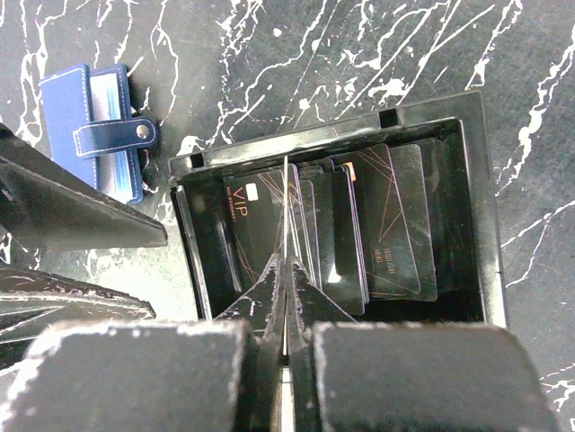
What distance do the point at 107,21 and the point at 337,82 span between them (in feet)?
0.60

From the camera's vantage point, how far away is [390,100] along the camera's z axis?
0.21 metres

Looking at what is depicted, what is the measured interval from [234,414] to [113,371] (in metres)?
0.01

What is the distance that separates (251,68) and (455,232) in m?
0.16

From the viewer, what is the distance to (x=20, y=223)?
169 millimetres

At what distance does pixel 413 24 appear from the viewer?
0.655 ft

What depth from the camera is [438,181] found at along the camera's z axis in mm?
191

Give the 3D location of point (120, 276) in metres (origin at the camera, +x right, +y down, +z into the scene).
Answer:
(-0.145, 0.048, 0.297)

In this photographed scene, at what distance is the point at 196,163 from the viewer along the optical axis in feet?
0.55

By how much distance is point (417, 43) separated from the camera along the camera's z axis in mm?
201

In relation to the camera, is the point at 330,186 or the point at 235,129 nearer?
the point at 330,186

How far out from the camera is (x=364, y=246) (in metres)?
0.21

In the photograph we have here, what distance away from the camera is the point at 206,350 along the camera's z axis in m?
0.03

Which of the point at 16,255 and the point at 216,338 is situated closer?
the point at 216,338

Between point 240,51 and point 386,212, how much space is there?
0.14 meters

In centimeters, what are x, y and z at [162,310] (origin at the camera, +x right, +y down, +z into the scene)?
(-10.7, 7.5, 29.0)

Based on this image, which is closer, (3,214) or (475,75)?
(3,214)

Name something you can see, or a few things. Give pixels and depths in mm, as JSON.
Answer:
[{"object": "navy card holder", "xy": [95, 125], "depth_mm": 227}, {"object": "black open tray", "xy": [475, 181], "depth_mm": 140}]
